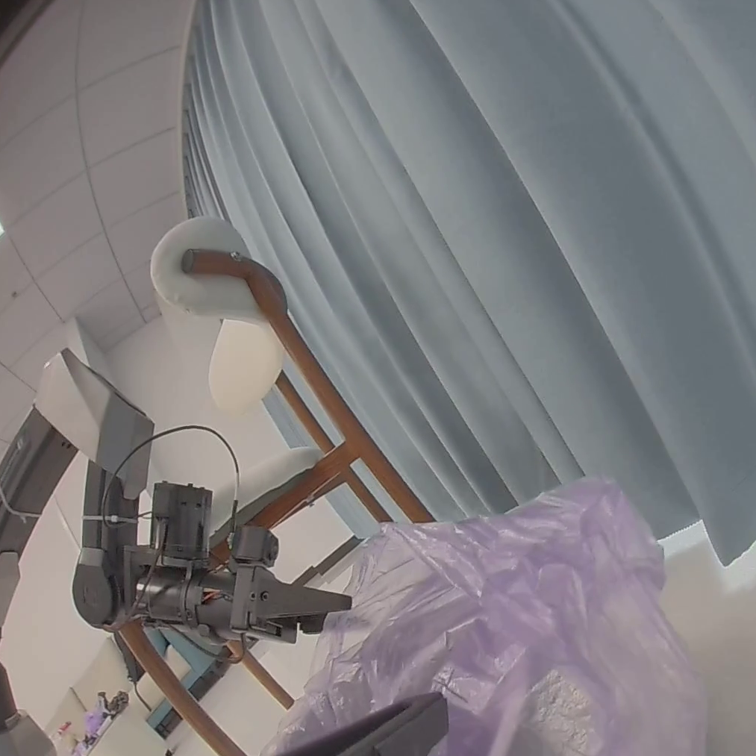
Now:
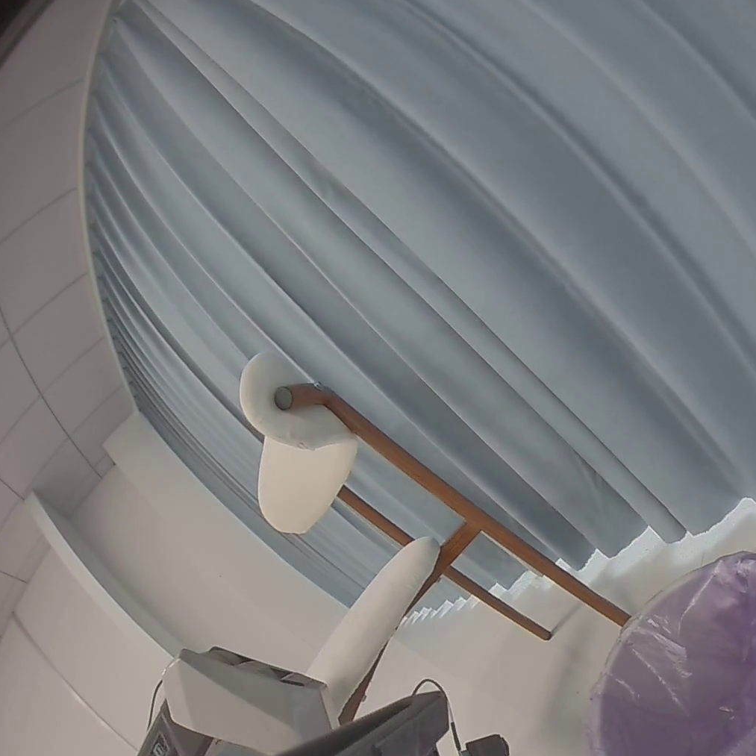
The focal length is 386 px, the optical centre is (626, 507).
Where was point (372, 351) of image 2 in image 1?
[354, 245]
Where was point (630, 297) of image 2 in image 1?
[580, 202]
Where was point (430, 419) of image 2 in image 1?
[393, 331]
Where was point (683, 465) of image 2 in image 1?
[630, 452]
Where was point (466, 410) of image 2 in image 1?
[420, 327]
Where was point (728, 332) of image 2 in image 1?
[720, 286]
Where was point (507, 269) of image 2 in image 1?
[473, 165]
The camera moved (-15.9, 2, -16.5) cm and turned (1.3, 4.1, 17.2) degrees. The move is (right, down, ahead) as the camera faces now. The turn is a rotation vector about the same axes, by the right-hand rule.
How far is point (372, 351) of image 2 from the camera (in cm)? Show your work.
Match in image 1: (354, 245)
Lens distortion: too large to triangulate
Depth by eye ≈ 70.6 cm
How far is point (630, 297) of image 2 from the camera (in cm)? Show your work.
Match in image 1: (580, 202)
Lens distortion: too large to triangulate
Depth by eye ≈ 48.5 cm
